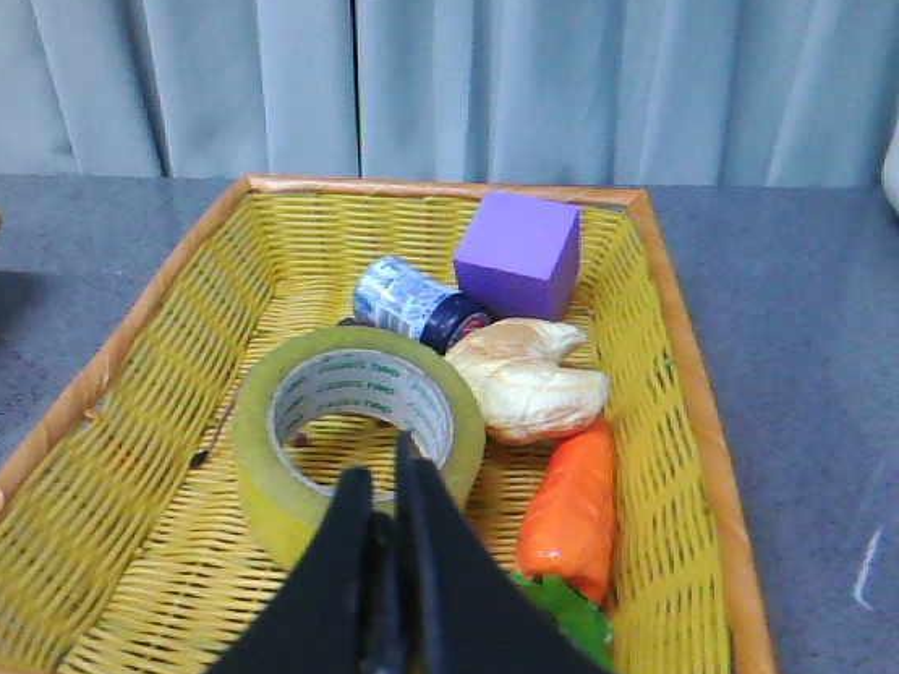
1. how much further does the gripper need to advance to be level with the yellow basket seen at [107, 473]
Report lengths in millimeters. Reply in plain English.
Projected onto the approach axis, the distance from the fingertips to the yellow basket seen at [107, 473] comes to 226 mm.
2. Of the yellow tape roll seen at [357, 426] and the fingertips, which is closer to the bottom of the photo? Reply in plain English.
The fingertips are nearer the bottom of the photo than the yellow tape roll seen at [357, 426].
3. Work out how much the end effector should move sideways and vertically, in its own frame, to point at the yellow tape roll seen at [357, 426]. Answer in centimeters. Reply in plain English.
In the gripper's own frame, pointing the fingers straight at the yellow tape roll seen at [357, 426] calls for a shift of 1.5 cm to the left and 14.8 cm down.
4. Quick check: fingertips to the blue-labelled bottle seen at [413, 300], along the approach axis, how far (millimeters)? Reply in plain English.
The axial distance from the jaws to the blue-labelled bottle seen at [413, 300] is 347 mm.
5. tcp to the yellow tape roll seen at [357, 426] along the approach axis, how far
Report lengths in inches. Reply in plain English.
For the fingertips to be even with the yellow tape roll seen at [357, 426], the arm must advance 11.7 in.
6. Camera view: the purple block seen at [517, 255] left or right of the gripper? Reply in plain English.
For alignment with the purple block seen at [517, 255], the direction of travel is right.
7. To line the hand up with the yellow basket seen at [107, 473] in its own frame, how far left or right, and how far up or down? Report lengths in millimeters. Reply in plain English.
To center the yellow basket seen at [107, 473] on the tool axis, the gripper moves 130 mm to the left and 133 mm down.
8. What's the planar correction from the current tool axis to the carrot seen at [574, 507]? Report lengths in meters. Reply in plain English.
The sideways and vertical offset from the gripper's axis to the carrot seen at [574, 507] is 0.077 m to the right and 0.121 m down.
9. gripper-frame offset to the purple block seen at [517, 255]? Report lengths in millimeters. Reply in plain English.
Measured from the fingertips in the tool frame, the purple block seen at [517, 255] lies 79 mm to the right, 65 mm down and 356 mm forward.
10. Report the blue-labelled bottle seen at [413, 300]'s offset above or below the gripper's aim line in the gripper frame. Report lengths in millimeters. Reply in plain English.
In the gripper frame, the vertical correction needed to align with the blue-labelled bottle seen at [413, 300] is 90 mm down.
